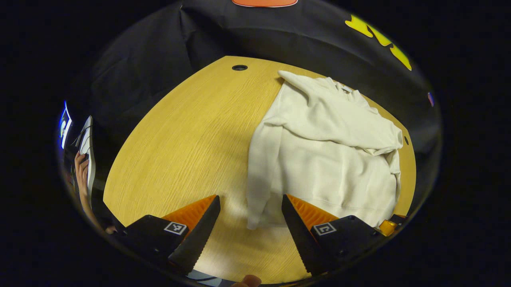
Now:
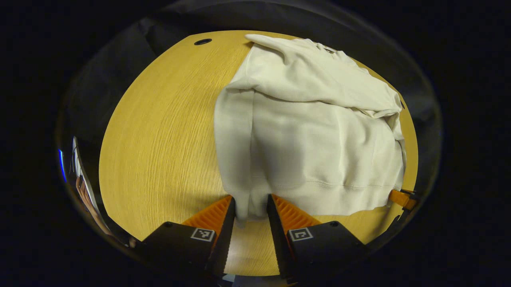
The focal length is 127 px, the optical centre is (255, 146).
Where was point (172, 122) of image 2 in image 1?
moved
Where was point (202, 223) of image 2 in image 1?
on the gripper
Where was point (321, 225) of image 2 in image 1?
on the gripper
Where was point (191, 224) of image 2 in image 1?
on the gripper
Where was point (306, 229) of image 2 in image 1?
on the gripper
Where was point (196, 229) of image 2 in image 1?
on the gripper
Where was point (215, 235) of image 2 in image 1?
on the gripper
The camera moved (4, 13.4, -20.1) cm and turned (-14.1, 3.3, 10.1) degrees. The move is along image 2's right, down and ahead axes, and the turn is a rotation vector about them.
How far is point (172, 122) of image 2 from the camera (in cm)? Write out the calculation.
In image 1: it moved, so can't triangulate
Depth by eye ≈ 14.0 cm
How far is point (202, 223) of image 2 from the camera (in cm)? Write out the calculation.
In image 1: it moves with the camera, so can't triangulate
Depth by eye ≈ 8.0 cm
